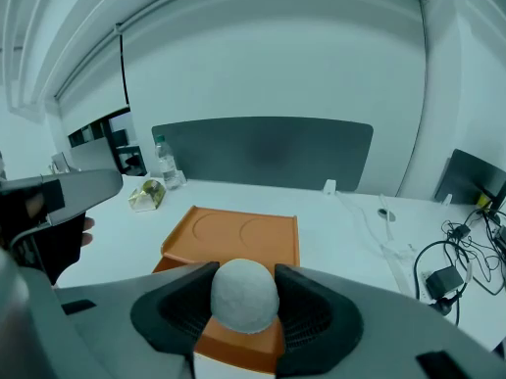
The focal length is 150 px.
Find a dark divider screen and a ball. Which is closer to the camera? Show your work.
Dark divider screen: at (265, 147), depth ≈ 49.3 cm
Ball: at (245, 297), depth ≈ 7.8 cm
Depths: 7.8 < 49.3
Closer to the camera: ball
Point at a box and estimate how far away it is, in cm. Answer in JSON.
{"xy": [230, 237], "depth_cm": 28.7}
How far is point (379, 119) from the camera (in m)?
0.530
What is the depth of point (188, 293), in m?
0.064
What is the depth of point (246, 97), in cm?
64.9
